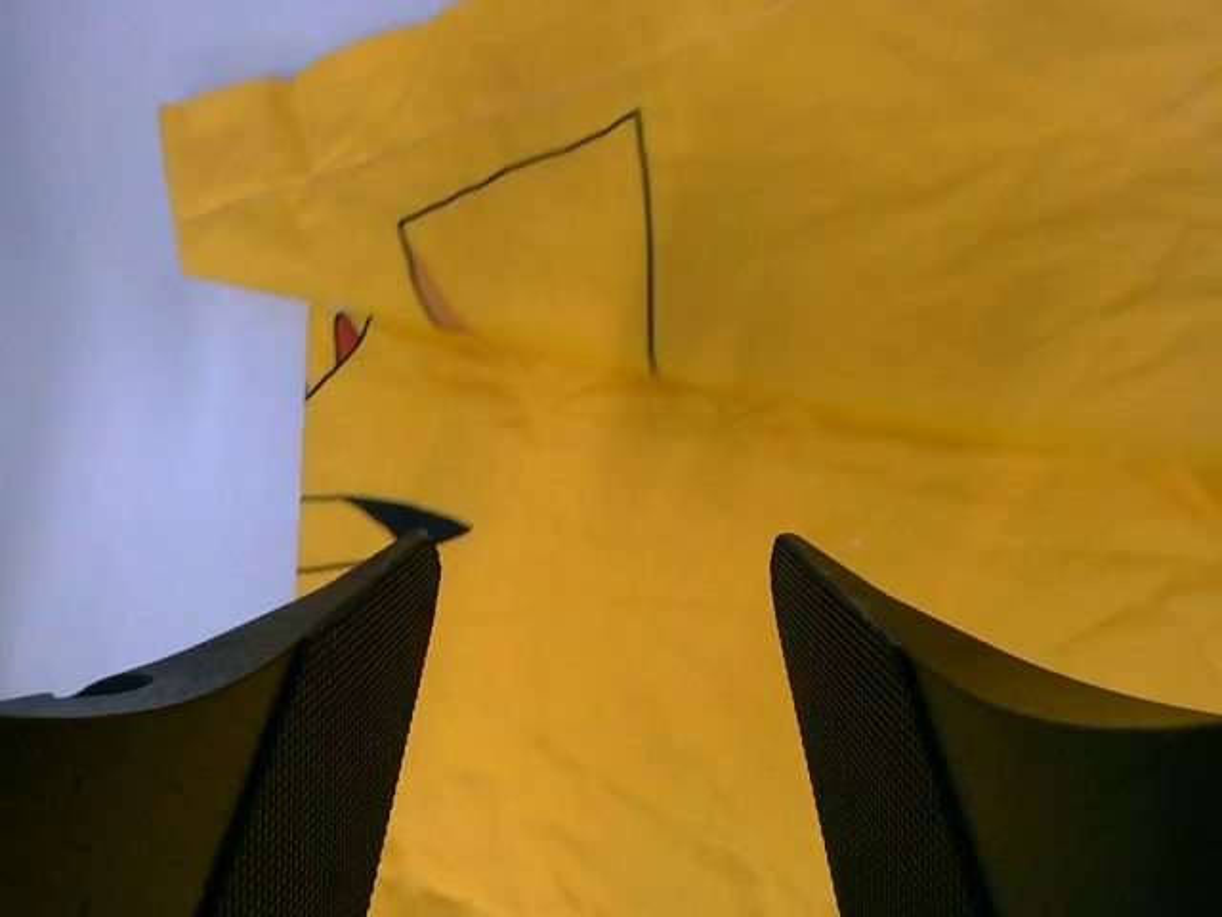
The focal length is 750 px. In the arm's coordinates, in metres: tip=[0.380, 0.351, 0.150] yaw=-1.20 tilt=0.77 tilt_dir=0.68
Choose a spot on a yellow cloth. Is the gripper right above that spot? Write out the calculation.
Yellow cloth: at (701, 277)
Spot straight below the gripper: (703, 460)
Error right in the image ~ 0.001 m
Error up in the image ~ 0.062 m
Image right, in the arm's axes = (cos(yaw), sin(yaw)) = (cos(-1.20), sin(-1.20)) = (0.362, -0.932)
Image up, in the arm's axes = (-sin(yaw), cos(yaw)) = (0.932, 0.362)
Move = error right * image right + error up * image up = 0.001 * (0.362, -0.932) + 0.062 * (0.932, 0.362) = (0.058, 0.022) m
Goal = tip + move = (0.380, 0.351) + (0.058, 0.022) = (0.438, 0.373) m
Length of the move = sqrt(0.058**2 + 0.022**2) = 0.062 m
Lined up (within 0.02 m)? 0.062 >= 0.02, so no
